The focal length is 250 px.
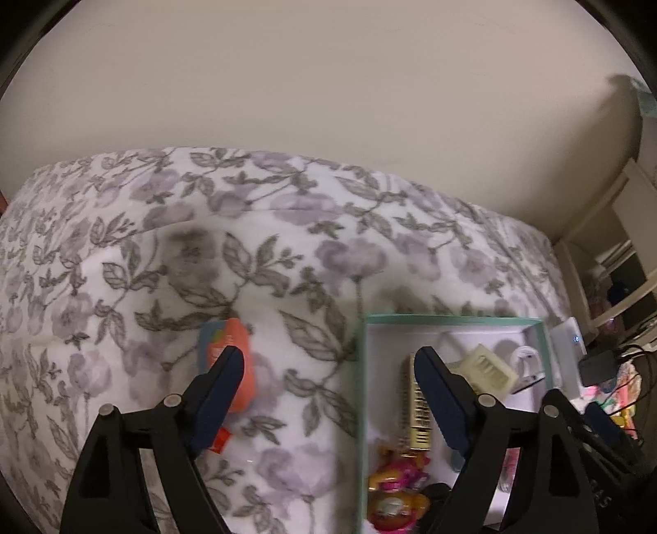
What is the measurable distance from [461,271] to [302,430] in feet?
0.755

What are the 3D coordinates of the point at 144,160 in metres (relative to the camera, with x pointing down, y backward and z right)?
(-0.185, -0.276, -0.279)

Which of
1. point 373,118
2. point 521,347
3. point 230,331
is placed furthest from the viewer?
point 373,118

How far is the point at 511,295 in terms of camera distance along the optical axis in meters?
0.257

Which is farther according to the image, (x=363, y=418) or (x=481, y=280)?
(x=481, y=280)

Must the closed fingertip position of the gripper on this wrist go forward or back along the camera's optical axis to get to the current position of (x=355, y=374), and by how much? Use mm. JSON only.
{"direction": "forward", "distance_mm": 60}

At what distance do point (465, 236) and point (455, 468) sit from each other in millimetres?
267

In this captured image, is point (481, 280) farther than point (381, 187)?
No

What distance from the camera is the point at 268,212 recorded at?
9.84 inches

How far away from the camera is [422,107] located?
24.8 cm

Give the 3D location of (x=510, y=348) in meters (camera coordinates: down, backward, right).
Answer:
(0.074, -0.219, 0.202)

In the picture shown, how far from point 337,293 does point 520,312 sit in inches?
9.29

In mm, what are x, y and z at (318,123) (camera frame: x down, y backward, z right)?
(-208, -283, -12)

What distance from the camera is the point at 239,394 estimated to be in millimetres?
151

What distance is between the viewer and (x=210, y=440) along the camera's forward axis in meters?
0.066

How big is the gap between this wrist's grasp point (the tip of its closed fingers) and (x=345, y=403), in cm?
7.6

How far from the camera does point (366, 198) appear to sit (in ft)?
0.942

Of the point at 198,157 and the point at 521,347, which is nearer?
the point at 521,347

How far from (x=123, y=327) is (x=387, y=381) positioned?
0.775 feet

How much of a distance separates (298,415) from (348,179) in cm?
26.7

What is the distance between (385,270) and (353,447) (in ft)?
0.533

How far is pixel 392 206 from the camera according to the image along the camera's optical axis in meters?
0.289

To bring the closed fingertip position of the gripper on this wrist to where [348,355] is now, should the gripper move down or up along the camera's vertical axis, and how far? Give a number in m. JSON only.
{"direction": "down", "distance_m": 0.024}

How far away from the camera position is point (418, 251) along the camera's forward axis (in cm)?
26.1

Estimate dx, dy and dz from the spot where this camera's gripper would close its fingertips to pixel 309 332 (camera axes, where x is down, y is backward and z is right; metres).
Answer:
(0.006, -0.070, -0.014)

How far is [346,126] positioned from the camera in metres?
0.284

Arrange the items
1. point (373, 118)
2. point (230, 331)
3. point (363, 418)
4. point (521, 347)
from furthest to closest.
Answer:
point (373, 118), point (521, 347), point (230, 331), point (363, 418)
